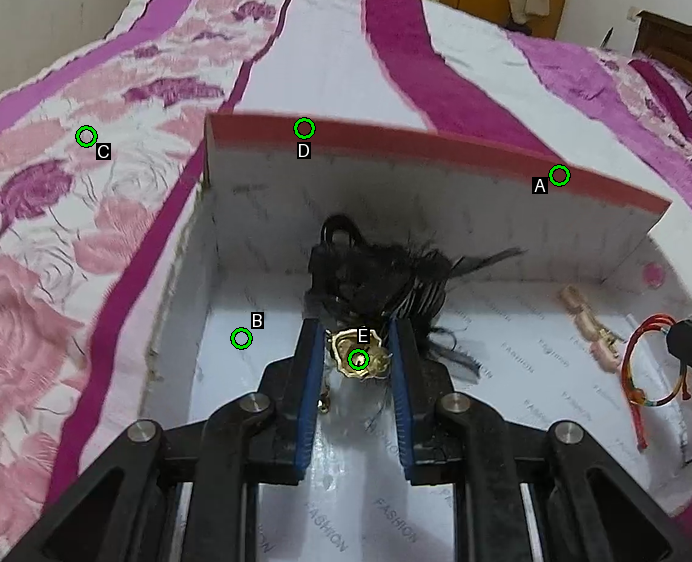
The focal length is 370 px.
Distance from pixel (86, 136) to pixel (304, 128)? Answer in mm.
251 mm

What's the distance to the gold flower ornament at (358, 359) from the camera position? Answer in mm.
130 mm

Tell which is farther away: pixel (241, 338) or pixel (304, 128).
pixel (241, 338)

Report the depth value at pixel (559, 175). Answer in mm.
157 mm

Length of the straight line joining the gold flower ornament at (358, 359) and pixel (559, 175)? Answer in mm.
131 mm

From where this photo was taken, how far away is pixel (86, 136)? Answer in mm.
249 mm

